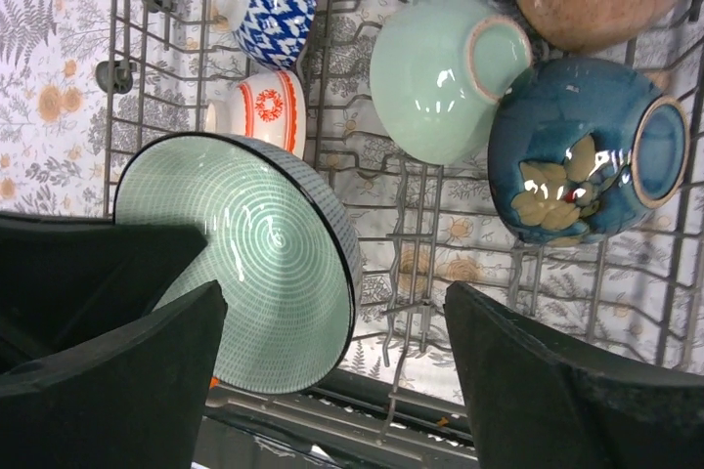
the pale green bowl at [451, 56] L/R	right
